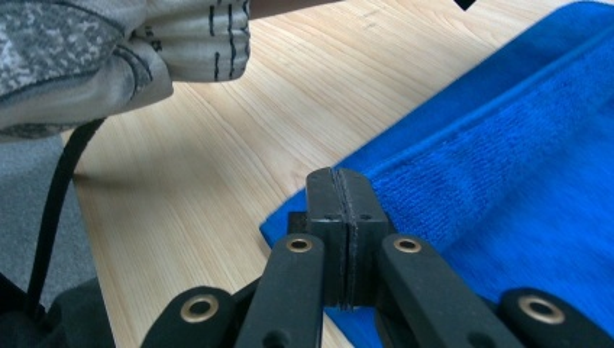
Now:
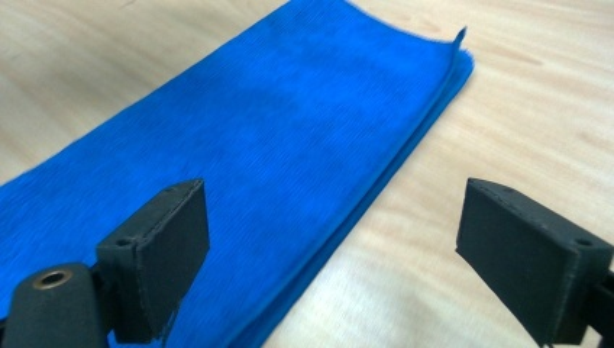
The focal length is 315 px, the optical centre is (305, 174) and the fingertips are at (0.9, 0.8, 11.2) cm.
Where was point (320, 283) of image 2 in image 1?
out of view
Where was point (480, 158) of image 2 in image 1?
out of view
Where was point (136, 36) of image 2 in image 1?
[390, 56]
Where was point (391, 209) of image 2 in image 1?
out of view
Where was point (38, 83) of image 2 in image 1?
[314, 89]
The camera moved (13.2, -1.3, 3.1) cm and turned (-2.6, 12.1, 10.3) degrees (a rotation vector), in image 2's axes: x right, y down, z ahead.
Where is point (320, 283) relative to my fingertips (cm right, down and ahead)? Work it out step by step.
Same point in image 1: out of view, so can't triangulate
Estimated depth ~ 13.5 cm
Right of the camera = (x - centre x) * depth / focal length = (320 - 305) * 13.5 / 315 = 0.6 cm
Down from the camera = (y - centre y) * depth / focal length = (283 - 174) * 13.5 / 315 = 4.7 cm
From the fingertips = (right, down, depth) - fingertips = (0.6, 4.7, 13.5) - (0.9, 0.8, 11.2) = (-0.3, 3.9, 2.3) cm
Would the fingertips close on that exact spot? no
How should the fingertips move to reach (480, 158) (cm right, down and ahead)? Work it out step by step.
Same point in image 1: out of view, so can't triangulate
Estimated depth ~ 16.7 cm
Right of the camera = (x - centre x) * depth / focal length = (480 - 305) * 16.7 / 315 = 9.3 cm
Down from the camera = (y - centre y) * depth / focal length = (158 - 174) * 16.7 / 315 = -0.8 cm
From the fingertips = (right, down, depth) - fingertips = (9.3, -0.8, 16.7) - (0.9, 0.8, 11.2) = (8.4, -1.6, 5.5) cm
Would the fingertips close on that exact spot? no
